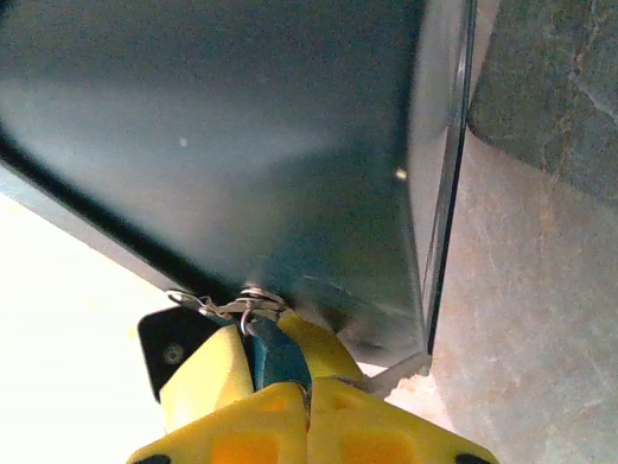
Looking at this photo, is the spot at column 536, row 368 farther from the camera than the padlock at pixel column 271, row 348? Yes
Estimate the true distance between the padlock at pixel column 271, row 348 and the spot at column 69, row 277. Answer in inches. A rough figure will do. 34 in
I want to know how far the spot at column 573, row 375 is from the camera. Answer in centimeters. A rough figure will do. 21 cm
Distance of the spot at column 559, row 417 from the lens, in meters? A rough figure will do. 0.25 m
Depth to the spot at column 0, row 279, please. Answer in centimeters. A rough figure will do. 84 cm
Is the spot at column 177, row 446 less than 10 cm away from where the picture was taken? Yes
